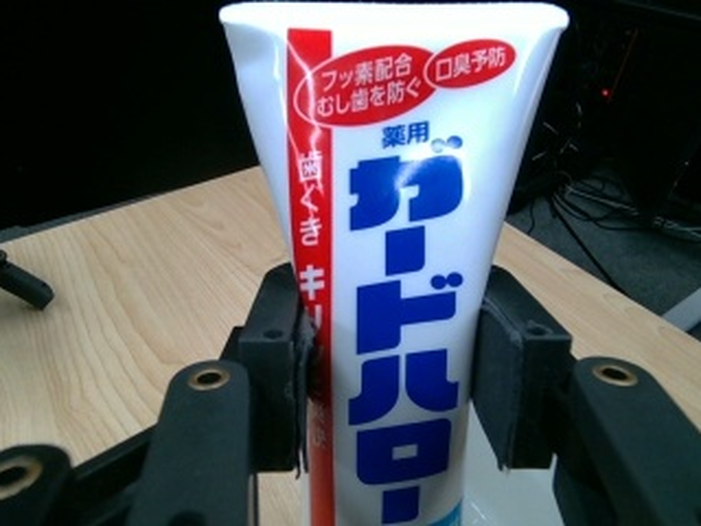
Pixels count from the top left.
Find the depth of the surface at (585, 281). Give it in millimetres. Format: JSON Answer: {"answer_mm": 431}
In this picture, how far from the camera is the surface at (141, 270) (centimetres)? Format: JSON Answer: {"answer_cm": 41.0}
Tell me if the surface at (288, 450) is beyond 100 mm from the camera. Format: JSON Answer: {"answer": false}
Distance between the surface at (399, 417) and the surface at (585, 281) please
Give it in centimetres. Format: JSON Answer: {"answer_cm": 39.9}
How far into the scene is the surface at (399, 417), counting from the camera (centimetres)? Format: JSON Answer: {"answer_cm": 8.8}
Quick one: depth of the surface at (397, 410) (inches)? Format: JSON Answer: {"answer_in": 3.5}
